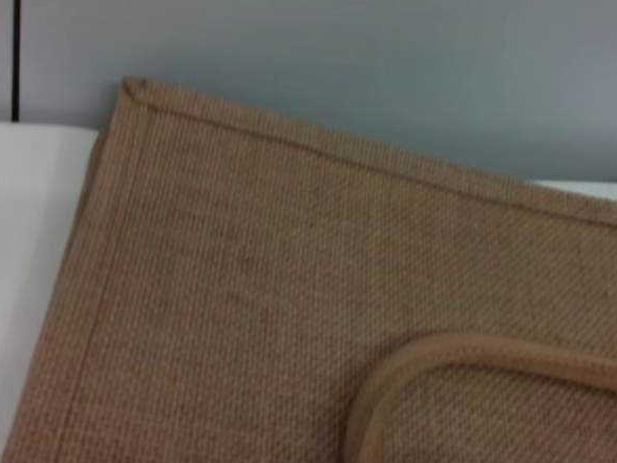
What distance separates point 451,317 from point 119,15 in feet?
0.52

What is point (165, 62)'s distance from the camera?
0.24 meters

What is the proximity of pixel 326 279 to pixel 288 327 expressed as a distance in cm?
2.3

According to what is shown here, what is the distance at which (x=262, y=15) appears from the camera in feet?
0.76

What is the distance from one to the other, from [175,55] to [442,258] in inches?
4.90

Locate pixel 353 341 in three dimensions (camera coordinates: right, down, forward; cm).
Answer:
(1.5, 3.6, 21.0)

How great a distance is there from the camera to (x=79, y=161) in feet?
0.76

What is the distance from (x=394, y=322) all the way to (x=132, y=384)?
88mm

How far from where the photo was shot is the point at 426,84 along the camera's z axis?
0.27 meters

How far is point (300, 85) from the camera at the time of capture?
257mm

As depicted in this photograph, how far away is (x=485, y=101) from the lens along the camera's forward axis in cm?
27.8

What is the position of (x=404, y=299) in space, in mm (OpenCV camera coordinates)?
(33, 24, 224)

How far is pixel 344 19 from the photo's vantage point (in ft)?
0.78

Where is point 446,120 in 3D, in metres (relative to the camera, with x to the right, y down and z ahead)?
(0.061, -0.049, 0.283)

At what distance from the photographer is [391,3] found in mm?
236

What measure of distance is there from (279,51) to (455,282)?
10.9cm

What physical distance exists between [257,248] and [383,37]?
0.319 ft

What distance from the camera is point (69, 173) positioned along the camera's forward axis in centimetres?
22.9
